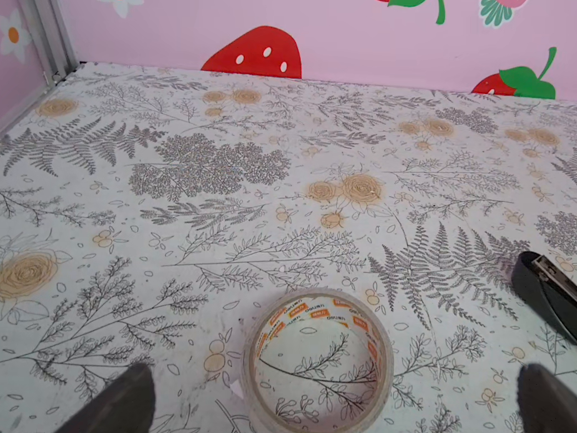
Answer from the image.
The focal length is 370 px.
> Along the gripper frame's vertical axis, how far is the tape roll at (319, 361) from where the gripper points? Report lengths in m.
down: 0.126 metres
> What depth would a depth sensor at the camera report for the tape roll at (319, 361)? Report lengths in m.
0.245 metres
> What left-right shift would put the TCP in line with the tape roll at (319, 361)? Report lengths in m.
left: 0.011 metres
